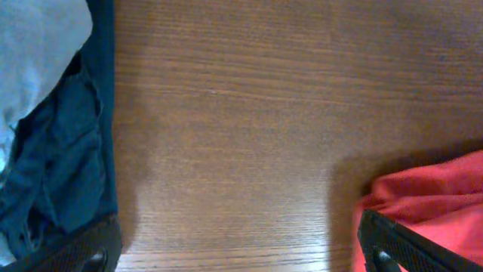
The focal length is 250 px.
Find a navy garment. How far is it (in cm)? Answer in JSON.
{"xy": [57, 192], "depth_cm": 16.9}
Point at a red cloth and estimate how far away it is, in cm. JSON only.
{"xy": [428, 196], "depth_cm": 21.3}
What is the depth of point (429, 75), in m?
0.219
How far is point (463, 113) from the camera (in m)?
0.227
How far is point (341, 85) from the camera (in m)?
0.214
